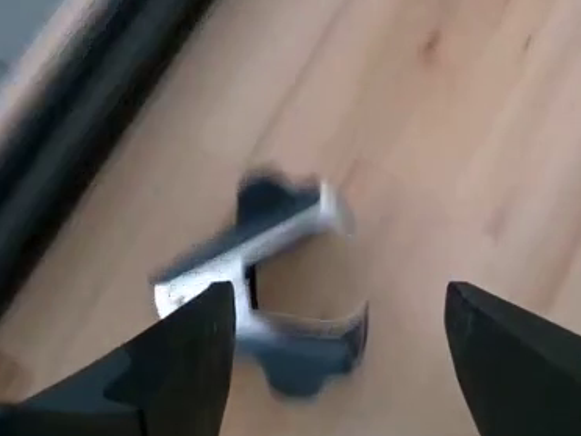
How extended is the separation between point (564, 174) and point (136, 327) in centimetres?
13.3

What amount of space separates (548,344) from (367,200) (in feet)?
0.26

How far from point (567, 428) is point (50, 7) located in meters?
0.17

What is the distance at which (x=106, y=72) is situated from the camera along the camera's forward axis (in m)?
0.14

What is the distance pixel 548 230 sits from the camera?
146 millimetres

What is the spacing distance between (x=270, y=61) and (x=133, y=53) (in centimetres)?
4.1

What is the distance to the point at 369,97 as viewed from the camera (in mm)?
155

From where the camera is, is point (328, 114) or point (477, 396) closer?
point (477, 396)

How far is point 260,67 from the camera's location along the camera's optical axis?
15.7cm

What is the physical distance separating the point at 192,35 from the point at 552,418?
0.464 feet

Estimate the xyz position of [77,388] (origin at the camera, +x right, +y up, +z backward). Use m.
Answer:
(-0.026, -0.021, -0.062)

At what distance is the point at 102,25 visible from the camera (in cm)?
14.3

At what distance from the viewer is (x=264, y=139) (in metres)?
0.15

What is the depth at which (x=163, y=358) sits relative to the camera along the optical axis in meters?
0.07

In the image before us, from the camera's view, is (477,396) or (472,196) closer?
(477,396)

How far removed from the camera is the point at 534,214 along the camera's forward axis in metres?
0.15

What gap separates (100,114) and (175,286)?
0.05m

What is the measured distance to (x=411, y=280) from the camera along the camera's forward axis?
144mm

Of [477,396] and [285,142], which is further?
[285,142]

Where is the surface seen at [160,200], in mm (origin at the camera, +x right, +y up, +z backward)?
(-38, 5, -150)

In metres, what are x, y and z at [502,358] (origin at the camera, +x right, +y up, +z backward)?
(0.035, -0.023, -0.082)
